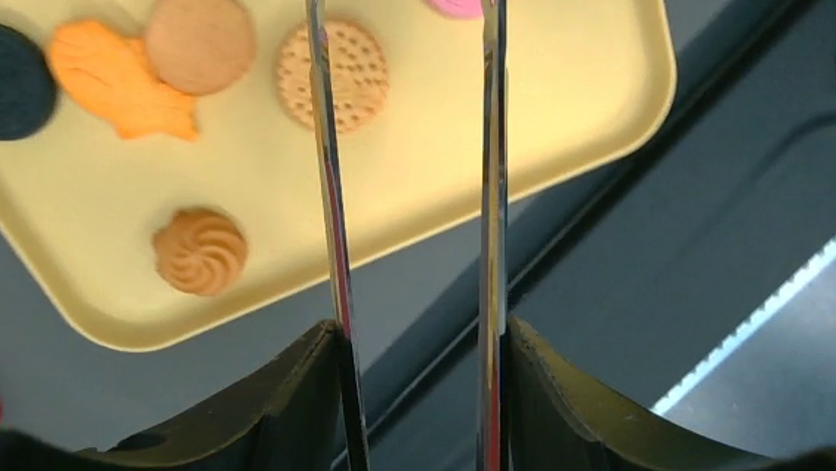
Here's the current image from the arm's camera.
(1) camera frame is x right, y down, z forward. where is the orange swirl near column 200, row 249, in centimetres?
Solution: [-9.9, -0.4, 26.3]
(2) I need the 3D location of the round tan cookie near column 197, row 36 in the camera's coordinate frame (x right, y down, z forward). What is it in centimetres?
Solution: [-9.0, -9.0, 23.4]
